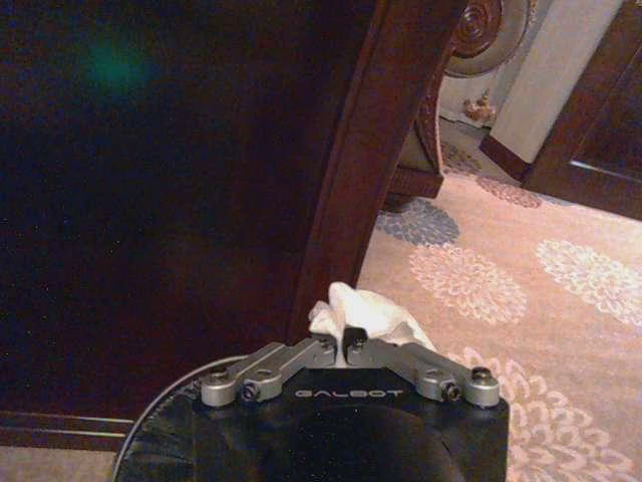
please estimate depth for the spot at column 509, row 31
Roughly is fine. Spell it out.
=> One hundred one centimetres
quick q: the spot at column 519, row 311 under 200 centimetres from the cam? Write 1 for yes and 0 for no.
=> 1
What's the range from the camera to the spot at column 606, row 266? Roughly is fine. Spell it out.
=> One hundred thirty-four centimetres
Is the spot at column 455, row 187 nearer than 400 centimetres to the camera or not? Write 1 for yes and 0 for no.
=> 1
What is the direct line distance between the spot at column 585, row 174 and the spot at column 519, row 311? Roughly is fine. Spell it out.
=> One hundred fourteen centimetres
